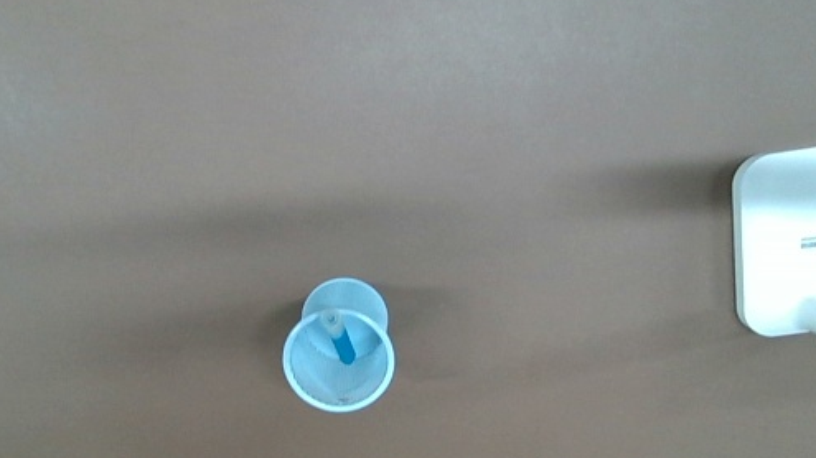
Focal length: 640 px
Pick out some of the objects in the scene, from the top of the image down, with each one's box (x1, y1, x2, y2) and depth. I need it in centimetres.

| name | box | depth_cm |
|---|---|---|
| light blue plastic cup | [284, 278, 396, 414] | 60.6 |
| blue marker | [320, 310, 356, 366] | 56.1 |

